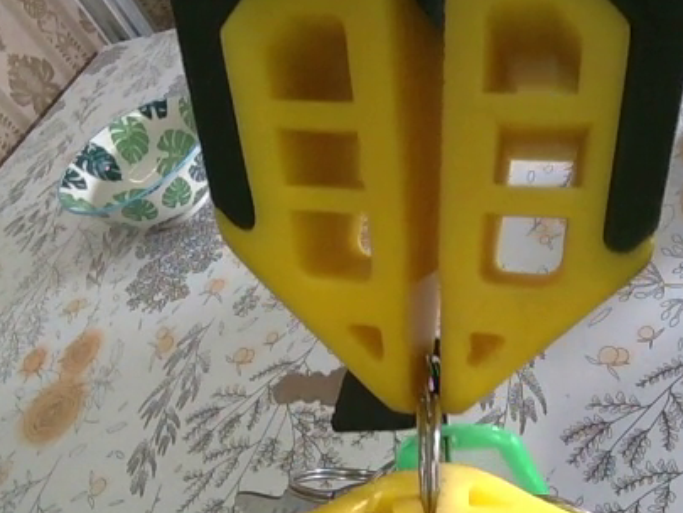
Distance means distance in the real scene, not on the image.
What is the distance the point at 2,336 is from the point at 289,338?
0.243m

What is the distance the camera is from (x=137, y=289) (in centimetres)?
46.6

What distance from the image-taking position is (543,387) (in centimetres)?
28.8

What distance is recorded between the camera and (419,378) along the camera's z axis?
0.092 m

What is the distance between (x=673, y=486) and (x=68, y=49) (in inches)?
31.11

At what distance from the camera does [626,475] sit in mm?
247

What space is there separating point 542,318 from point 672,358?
227 mm

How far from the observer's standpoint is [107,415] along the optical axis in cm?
39.5

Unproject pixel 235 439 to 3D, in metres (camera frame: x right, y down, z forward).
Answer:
(-0.054, 0.094, 0.343)

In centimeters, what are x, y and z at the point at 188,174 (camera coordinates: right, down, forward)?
(-10.2, -5.5, 45.9)

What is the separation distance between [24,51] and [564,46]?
80.1 centimetres

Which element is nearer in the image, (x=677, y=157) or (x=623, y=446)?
(x=623, y=446)

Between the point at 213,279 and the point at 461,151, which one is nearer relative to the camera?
the point at 461,151

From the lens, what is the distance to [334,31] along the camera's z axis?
0.076m

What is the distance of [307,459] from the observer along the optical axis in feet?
1.039

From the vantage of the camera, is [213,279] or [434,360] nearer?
[434,360]

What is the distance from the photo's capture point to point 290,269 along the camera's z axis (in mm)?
88
